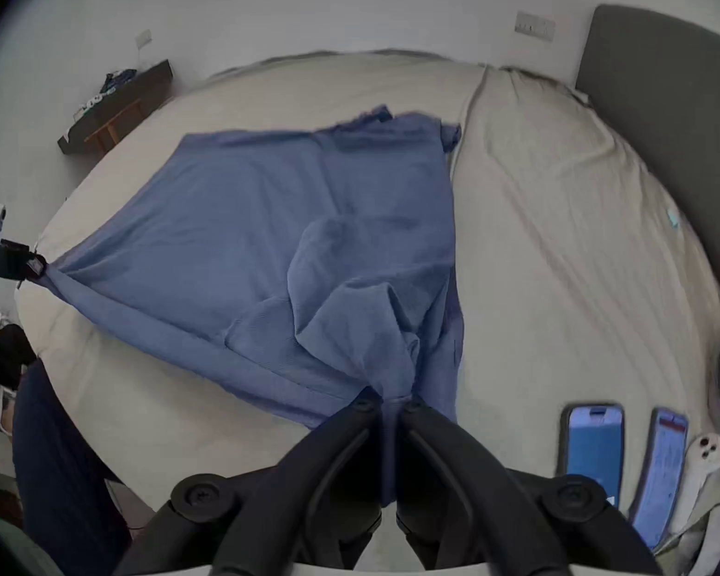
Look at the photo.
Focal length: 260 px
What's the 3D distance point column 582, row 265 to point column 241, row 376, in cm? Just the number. 36.7
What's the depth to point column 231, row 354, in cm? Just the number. 20.2
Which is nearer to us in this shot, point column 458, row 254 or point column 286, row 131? point column 458, row 254
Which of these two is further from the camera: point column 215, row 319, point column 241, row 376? point column 215, row 319
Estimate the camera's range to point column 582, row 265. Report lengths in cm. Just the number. 23.1
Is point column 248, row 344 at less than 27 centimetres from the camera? yes
